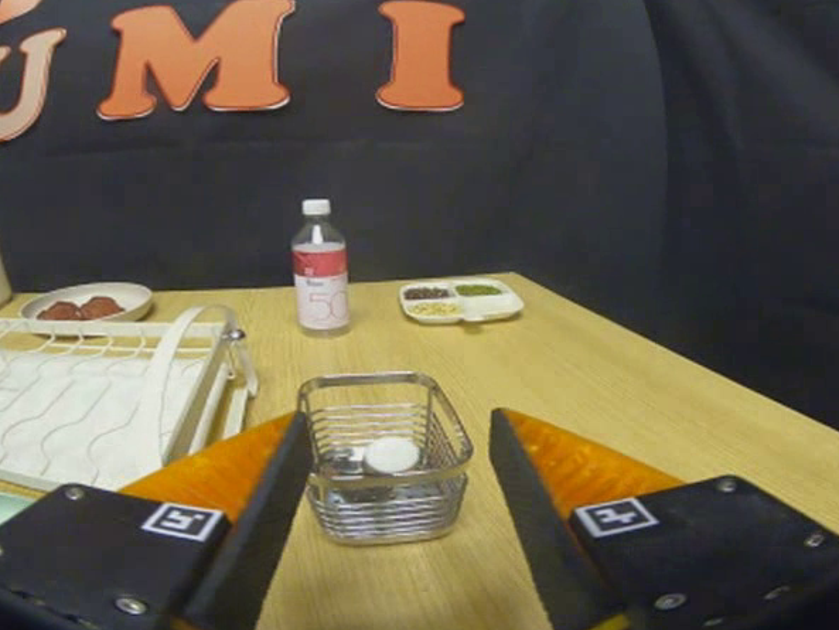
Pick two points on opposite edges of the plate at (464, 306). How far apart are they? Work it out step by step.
True span ≈ 16.8 cm
Edges: (401, 300), (521, 300)
Span in the image = 521 - 401 = 120 px
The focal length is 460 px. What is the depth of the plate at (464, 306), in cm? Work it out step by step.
Distance = focal length · true span / span in the image = 460 · 16.8 / 120 = 64.4 cm
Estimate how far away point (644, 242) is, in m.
0.872
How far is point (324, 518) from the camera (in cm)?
20.8
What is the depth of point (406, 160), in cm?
77.8
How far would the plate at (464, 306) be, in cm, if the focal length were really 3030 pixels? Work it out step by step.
Distance = focal length · true span / span in the image = 3030 · 16.8 / 120 = 424.2 cm
